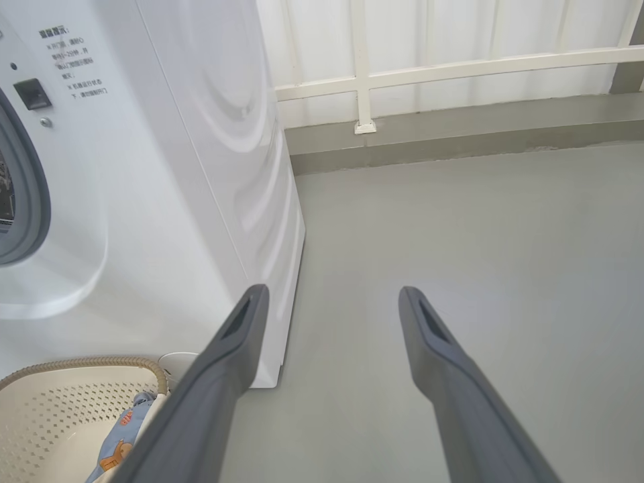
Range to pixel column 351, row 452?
It's about 0.420 meters away.
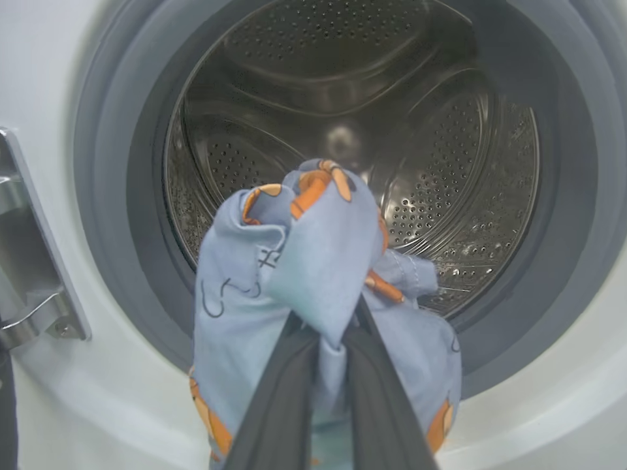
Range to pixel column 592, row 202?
It's about 0.173 meters away.
